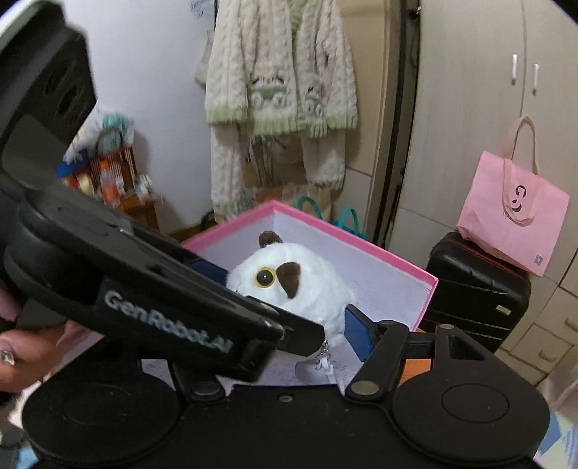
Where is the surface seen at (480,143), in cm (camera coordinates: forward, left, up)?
(61.1, -59.4, 32.4)

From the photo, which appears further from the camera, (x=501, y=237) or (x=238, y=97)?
(x=238, y=97)

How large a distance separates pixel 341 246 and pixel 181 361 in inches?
9.16

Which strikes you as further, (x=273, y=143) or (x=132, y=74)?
(x=273, y=143)

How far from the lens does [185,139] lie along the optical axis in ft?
4.111

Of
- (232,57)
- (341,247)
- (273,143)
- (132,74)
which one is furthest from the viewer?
(273,143)

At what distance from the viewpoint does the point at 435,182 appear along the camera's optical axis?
0.779m

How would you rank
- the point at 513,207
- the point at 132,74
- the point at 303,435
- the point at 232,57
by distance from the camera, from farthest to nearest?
the point at 132,74 > the point at 232,57 > the point at 513,207 > the point at 303,435

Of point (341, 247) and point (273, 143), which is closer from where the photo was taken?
point (341, 247)

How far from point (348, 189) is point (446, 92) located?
638 mm

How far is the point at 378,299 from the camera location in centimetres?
26.9

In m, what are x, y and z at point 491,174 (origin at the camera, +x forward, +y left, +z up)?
(0.574, -0.586, 0.212)

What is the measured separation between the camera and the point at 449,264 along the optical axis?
25.80 inches

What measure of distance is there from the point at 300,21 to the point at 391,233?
859mm

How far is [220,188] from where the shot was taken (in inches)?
35.53

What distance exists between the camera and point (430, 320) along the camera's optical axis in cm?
73.9

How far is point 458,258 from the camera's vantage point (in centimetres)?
64.5

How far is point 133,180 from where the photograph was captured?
99.1 cm

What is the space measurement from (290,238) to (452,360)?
0.890 feet

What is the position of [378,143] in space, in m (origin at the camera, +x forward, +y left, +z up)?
(0.979, -0.375, 0.427)

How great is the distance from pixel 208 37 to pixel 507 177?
53.85 inches

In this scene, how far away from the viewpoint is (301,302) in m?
0.127

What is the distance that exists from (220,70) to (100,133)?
625 millimetres
